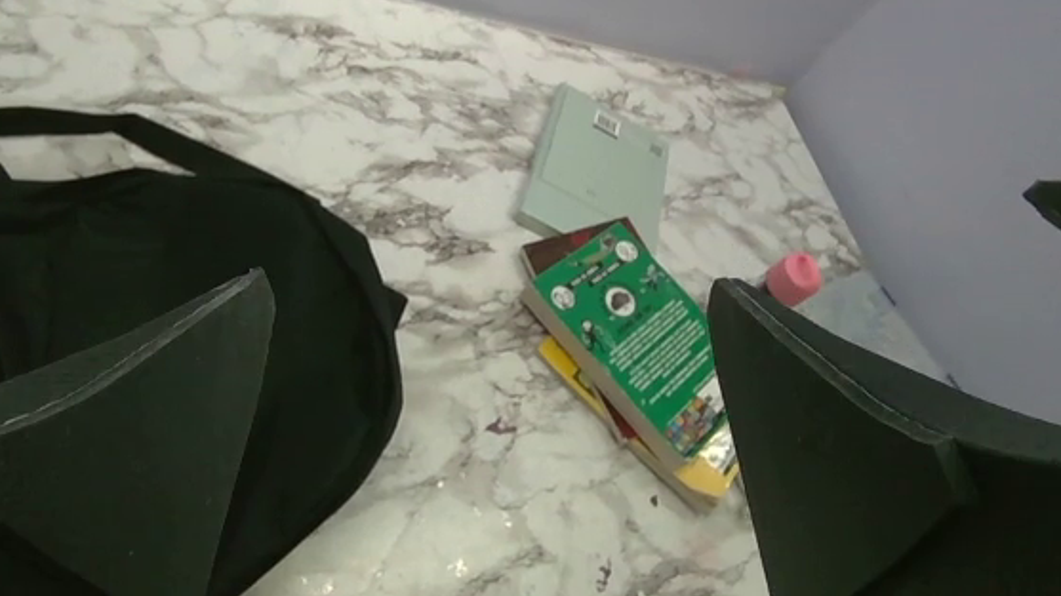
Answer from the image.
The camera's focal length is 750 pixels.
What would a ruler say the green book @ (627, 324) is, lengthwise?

About 19 centimetres

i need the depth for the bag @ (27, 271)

About 47 centimetres

